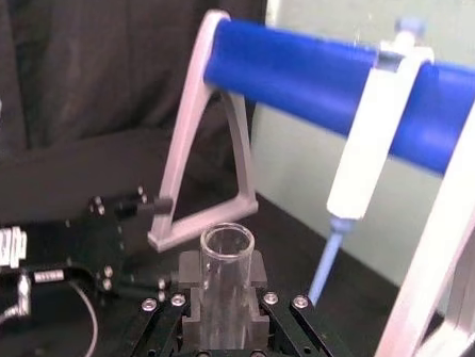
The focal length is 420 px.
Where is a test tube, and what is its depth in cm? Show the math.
Position in the image: (226, 242)
Endpoints: (203, 285), (249, 286)
Apparent size = √((249 − 203)² + (286 − 285)²) = 46 px
Actual size ≈ 1.5 cm
Depth = focal length × actual size / apparent size = 420 × 1.5 / 46 = 13.7 cm
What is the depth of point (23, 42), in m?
0.671
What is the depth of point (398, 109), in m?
0.277
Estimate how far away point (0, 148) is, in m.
0.714
